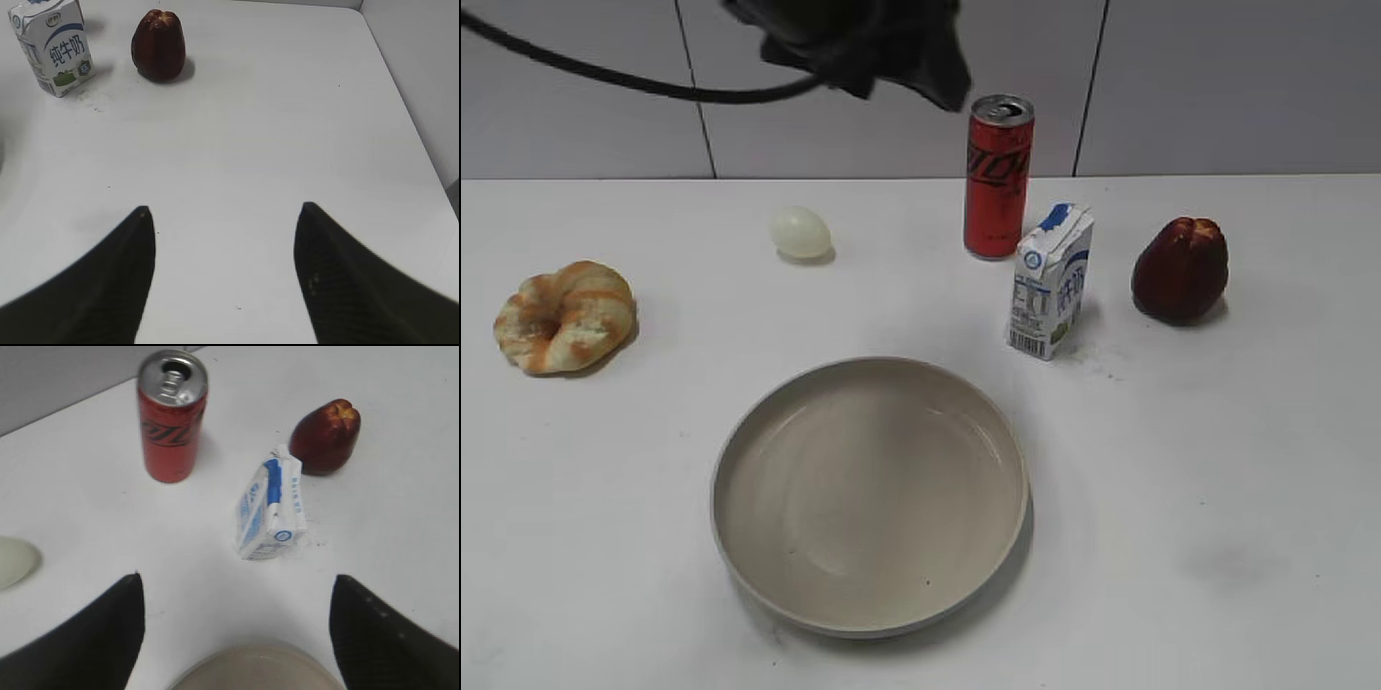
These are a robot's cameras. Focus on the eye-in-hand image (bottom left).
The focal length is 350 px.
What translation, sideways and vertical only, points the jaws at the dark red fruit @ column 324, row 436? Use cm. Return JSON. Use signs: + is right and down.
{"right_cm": 9.5, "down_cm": -1.2}
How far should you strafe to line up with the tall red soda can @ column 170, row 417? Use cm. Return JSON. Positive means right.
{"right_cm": -5.2}
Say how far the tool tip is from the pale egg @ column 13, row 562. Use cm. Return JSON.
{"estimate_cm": 29.2}
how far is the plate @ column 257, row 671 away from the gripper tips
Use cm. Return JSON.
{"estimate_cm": 22.8}
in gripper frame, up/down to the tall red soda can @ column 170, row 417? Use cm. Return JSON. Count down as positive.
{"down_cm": -4.2}
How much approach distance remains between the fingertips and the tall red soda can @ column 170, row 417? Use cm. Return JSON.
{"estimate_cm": 18.7}
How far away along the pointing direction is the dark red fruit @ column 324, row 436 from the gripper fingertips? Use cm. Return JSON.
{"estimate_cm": 27.8}
